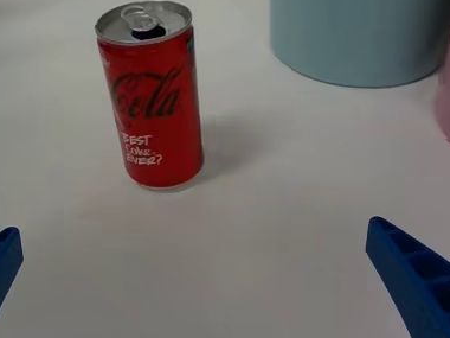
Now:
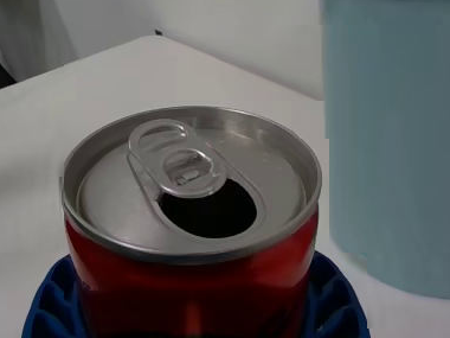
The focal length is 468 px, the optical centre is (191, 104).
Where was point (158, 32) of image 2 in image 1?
out of view
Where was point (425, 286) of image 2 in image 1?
[344, 75]
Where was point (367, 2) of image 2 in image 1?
out of view
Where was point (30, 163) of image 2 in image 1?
[0, 2]
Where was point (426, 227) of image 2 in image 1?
[345, 7]
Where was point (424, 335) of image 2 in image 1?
[336, 109]
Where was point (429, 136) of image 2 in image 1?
out of view
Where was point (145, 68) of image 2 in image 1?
out of view
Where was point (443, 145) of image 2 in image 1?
out of view
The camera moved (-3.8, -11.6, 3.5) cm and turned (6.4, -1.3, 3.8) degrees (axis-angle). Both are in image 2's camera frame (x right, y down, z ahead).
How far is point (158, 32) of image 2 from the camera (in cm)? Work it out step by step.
Same point in image 1: out of view, so can't triangulate
Depth ≈ 91.9 cm
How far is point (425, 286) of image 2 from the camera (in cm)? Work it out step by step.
Same point in image 1: (344, 75)
Lens distortion: small
Without the rotation = (344, 75) rotated by (-6.4, 1.3, -3.8) degrees = (355, 117)
Shift in y = 117 - 286 = -169 px
Pixels from centre = 117 - 104 = 13 px
Depth = (focal length · move down - pixels from centre · move ahead) / shift = (468 · (-11.6) - 13 · 3.5) / (-169) = (-5428.8 - 45.5) / (-169) = -5474.3 / (-169) = 32.4 cm
